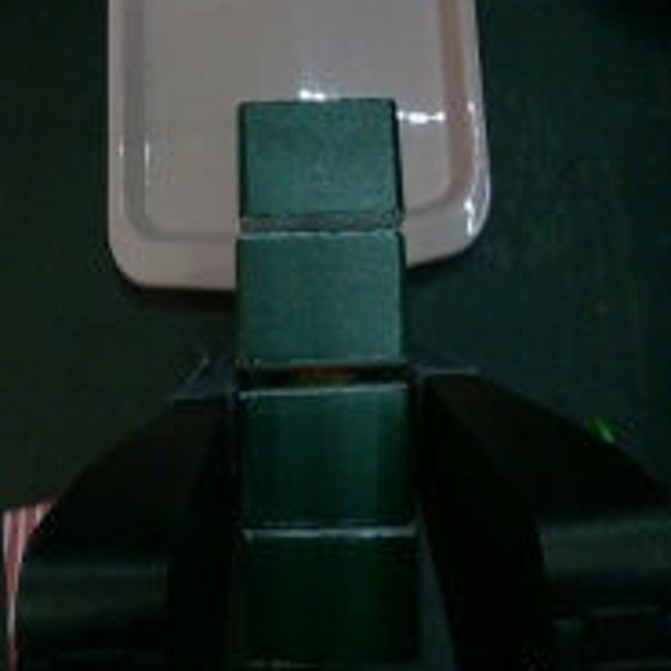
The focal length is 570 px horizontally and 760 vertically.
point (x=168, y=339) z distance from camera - 0.216 meters
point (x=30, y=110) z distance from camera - 0.232 meters
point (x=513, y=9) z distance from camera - 0.234 meters
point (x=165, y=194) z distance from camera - 0.222 meters
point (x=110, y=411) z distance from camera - 0.213 meters
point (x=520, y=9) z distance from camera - 0.234 meters
